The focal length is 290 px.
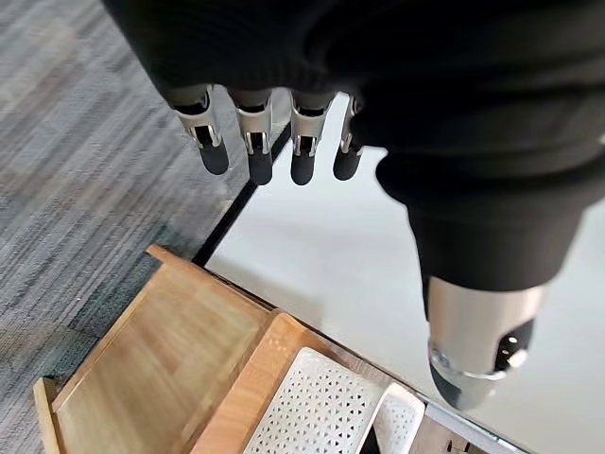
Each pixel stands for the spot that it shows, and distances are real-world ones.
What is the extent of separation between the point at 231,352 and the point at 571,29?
1.430 feet

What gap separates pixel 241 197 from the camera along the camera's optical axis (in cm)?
86.6

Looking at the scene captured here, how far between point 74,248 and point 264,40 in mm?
737

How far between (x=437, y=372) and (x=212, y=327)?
41.6cm

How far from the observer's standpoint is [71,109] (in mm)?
582

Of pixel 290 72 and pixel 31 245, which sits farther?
pixel 31 245

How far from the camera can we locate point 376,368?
0.499 m

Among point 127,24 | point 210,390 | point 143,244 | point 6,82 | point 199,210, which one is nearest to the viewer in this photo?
point 127,24

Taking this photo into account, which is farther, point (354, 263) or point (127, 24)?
point (354, 263)

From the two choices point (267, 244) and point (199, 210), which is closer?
point (267, 244)

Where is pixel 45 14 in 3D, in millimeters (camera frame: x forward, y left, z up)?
(539, 490, 427)

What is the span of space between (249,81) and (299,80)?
0.045ft

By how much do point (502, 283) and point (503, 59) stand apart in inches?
1.69

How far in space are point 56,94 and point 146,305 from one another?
0.441 metres

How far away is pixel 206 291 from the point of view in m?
0.509

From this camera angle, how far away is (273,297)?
25.43 inches

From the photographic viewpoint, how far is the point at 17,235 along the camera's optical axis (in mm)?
558

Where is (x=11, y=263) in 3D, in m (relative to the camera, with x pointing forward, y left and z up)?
(0.558, 0.563, -0.037)

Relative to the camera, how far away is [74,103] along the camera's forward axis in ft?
1.917

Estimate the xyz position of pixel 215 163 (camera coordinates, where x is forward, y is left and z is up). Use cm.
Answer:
(15.8, 5.0, 4.3)

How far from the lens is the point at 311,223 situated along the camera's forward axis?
71.1 cm

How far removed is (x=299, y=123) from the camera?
14.8 cm

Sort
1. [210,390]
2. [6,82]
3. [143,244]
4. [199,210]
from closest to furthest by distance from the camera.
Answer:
[210,390] → [6,82] → [143,244] → [199,210]
